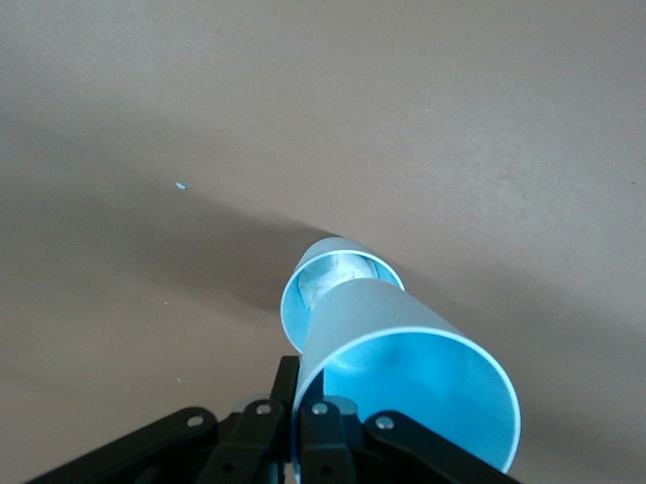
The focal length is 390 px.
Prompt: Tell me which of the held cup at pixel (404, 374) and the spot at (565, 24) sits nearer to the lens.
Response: the held cup at pixel (404, 374)

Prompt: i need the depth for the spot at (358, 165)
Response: 0.293 m

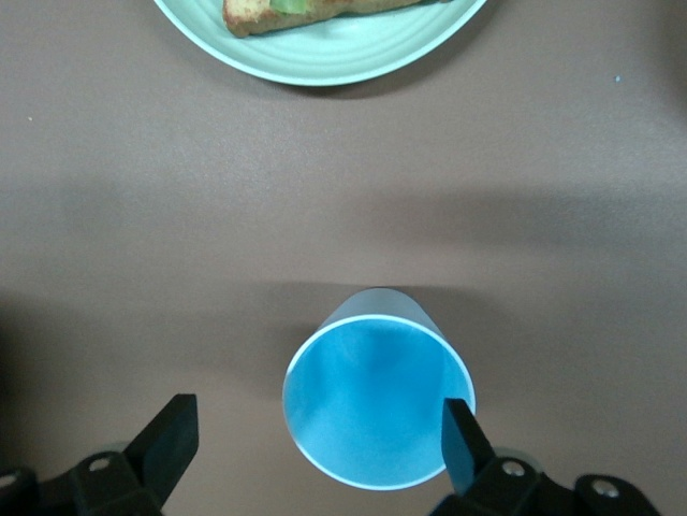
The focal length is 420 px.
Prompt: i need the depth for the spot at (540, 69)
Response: 0.211 m

